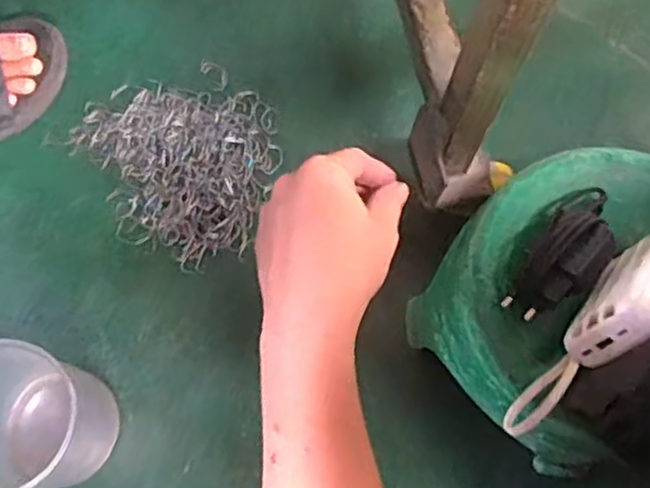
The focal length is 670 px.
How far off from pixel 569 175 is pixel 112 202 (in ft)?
1.339

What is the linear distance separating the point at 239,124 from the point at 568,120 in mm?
329

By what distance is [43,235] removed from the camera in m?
0.635

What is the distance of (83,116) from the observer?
66.3 centimetres

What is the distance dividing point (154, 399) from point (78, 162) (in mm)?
242

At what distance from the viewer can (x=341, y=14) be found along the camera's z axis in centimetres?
71.5

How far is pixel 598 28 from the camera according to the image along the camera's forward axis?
72.2 centimetres

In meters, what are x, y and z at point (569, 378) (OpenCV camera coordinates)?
(0.150, 0.083, 0.414)

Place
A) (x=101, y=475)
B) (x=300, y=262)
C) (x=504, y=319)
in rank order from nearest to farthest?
(x=300, y=262), (x=504, y=319), (x=101, y=475)

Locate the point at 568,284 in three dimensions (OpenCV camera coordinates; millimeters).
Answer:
(154, 25, 424)

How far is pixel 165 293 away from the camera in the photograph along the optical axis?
61.4 cm

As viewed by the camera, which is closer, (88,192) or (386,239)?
(386,239)

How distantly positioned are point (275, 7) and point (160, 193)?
24.9 centimetres

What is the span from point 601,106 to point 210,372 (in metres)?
0.462

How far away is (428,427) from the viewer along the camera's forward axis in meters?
0.585

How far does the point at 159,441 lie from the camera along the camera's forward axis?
1.892ft

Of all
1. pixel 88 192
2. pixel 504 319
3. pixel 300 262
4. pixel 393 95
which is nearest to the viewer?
pixel 300 262

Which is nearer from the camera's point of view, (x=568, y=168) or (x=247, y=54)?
(x=568, y=168)

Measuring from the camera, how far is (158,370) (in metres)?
0.594

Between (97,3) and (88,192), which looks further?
(97,3)

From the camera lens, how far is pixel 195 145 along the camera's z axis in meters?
0.651

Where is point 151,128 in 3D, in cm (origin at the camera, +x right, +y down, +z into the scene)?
(-17.0, -11.2, 65.4)

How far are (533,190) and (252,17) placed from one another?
0.400 meters
